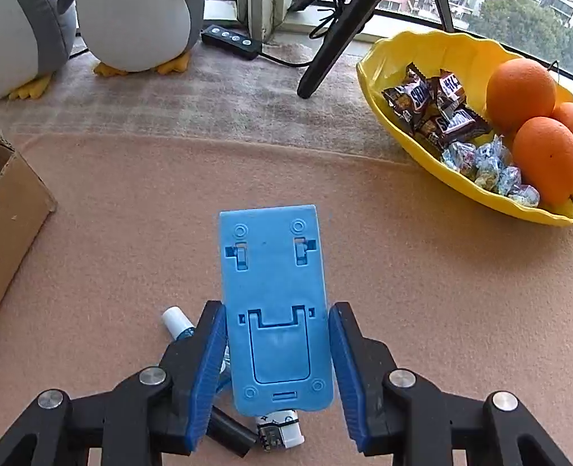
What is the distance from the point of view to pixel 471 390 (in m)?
0.189

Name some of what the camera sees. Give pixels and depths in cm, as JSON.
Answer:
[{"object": "pink felt bench", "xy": [445, 282], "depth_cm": 22.3}, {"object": "flat blue plastic phone stand", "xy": [275, 310], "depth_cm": 12.0}]

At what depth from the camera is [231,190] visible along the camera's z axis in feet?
0.807

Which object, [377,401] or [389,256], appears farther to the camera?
[389,256]

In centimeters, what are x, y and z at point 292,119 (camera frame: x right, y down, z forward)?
(0.6, -9.5, 28.2)

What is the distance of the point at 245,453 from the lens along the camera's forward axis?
159 mm

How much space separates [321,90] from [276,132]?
0.232 ft

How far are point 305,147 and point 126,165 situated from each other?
144 millimetres

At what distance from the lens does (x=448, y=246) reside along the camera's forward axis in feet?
0.771

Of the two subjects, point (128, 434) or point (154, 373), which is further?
point (154, 373)

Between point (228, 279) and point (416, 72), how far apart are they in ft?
0.886

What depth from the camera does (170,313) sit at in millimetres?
192

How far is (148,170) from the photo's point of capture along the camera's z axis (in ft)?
0.821

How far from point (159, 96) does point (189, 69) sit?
47 millimetres

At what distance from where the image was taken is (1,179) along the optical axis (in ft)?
0.544

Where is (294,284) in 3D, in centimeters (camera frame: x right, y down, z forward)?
(0.3, 1.8, 12.2)

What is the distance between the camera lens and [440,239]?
237 mm

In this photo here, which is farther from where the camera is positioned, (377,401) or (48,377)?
(48,377)
